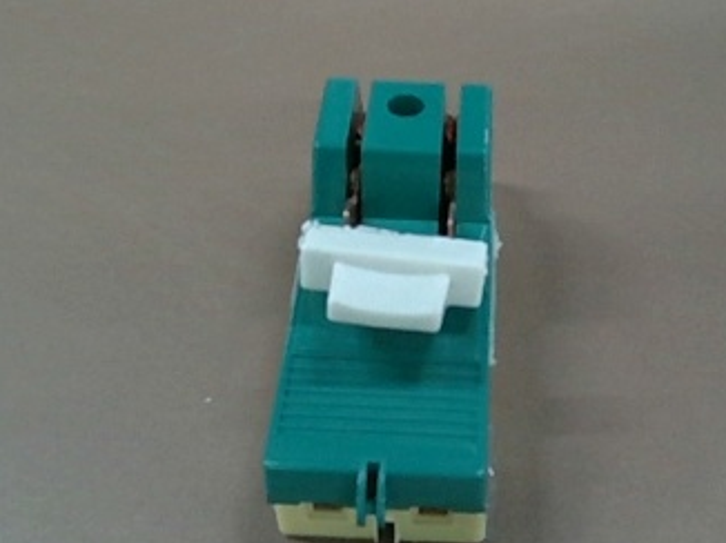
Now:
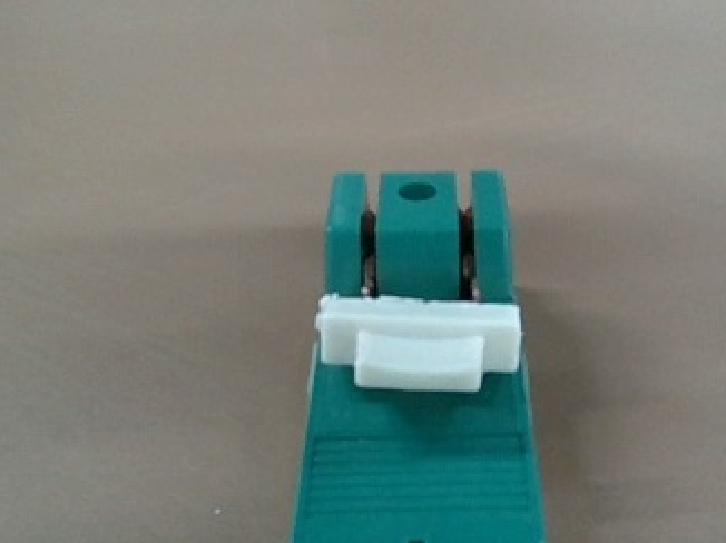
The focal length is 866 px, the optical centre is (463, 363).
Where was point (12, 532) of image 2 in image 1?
[25, 408]
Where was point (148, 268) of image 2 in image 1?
[149, 138]
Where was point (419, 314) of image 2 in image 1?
[392, 249]
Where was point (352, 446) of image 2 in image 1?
[326, 365]
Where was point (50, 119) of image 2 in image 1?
out of view
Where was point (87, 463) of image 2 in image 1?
[92, 344]
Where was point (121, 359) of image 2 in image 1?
[123, 238]
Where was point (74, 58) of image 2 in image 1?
out of view
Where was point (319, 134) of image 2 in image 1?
out of view
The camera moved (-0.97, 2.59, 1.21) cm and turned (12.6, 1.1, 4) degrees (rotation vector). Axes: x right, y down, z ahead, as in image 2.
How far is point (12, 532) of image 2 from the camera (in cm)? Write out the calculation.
Match in image 1: (25, 408)
Lens distortion: small
With the camera's turn undone = (25, 408) rotated by (-12.6, -1.1, -4) degrees = (-3, 639)
Shift in y = 639 − 532 = 107 px
Pixels from centre = 639 − 363 = 276 px
Depth = (focal length × move down − pixels from centre × move ahead) ÷ shift = (866 × 2.59 − 276 × 1.21) ÷ 107 = (2242.94 − 333.96) ÷ 107 = 1908.98 ÷ 107 = 17.8 cm
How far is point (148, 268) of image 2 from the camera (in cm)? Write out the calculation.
Match in image 1: (149, 138)
Lens distortion: small
With the camera's turn undone = (149, 138) rotated by (-12.6, -1.1, -4) degrees = (131, 355)
Shift in y = 355 − 268 = 87 px
Pixels from centre = 355 − 363 = -8 px
Depth = (focal length × move down − pixels from centre × move ahead) ÷ shift = (866 × 2.59 − (-8) × 1.21) ÷ 87 = (2242.94 − (-9.68)) ÷ 87 = 2252.62 ÷ 87 = 25.9 cm
